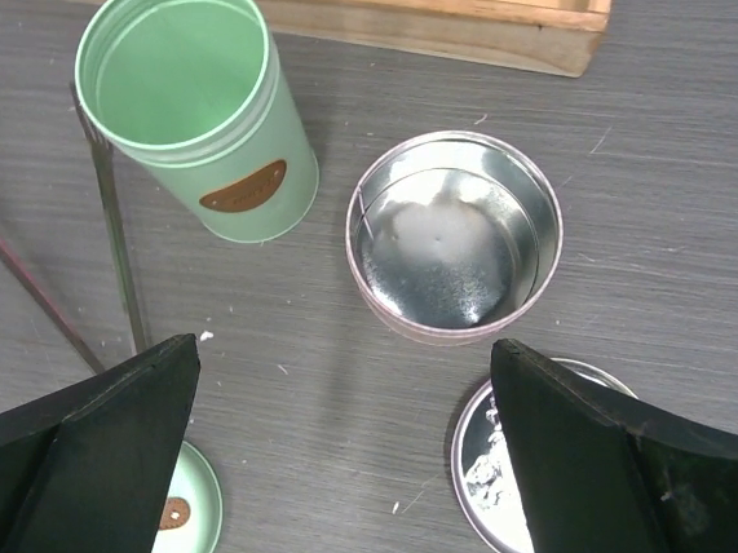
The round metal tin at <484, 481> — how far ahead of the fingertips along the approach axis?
3.7 centimeters.

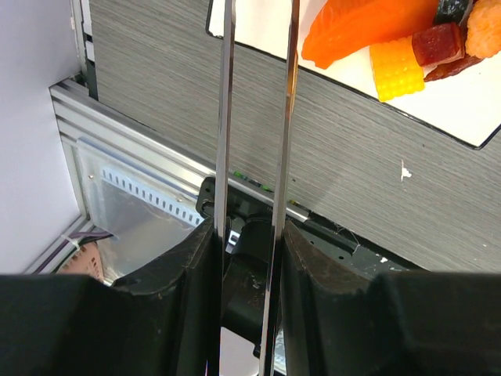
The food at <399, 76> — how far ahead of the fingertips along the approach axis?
8.4 centimeters.

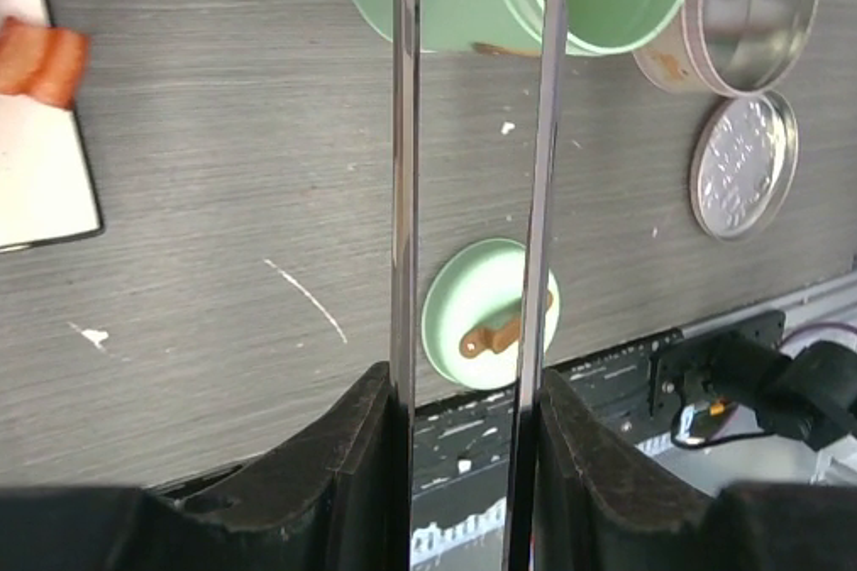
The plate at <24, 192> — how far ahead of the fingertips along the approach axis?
14.0 centimeters.

